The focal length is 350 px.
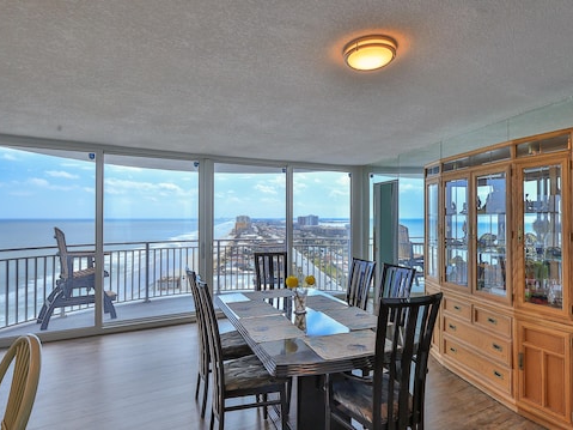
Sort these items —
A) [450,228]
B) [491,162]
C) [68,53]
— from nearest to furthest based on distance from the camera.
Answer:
[68,53] → [491,162] → [450,228]

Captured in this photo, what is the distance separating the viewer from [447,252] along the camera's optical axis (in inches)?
142

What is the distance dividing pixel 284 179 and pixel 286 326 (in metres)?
3.73

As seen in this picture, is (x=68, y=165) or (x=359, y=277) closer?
(x=359, y=277)

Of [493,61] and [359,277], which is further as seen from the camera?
[359,277]

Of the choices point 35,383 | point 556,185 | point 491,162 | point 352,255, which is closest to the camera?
point 35,383

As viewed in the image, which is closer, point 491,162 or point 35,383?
point 35,383

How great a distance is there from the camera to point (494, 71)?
2200 millimetres

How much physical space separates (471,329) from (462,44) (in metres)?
2.45

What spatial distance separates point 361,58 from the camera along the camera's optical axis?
6.24 ft

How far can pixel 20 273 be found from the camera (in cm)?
456

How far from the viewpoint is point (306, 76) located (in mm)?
2347

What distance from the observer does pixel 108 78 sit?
2429 mm

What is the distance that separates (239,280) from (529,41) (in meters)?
5.24

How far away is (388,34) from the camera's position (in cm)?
177

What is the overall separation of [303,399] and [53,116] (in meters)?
3.34

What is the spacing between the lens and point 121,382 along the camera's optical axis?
3202 mm

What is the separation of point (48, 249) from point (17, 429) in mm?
4255

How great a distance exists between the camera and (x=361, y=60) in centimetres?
192

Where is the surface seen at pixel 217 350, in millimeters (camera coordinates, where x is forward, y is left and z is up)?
(2184, 433, -850)

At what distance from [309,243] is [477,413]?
13.0 ft

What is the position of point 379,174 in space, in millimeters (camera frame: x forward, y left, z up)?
(5927, -1619, 702)

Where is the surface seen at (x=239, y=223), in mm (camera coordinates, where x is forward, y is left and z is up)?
(5718, 761, -138)
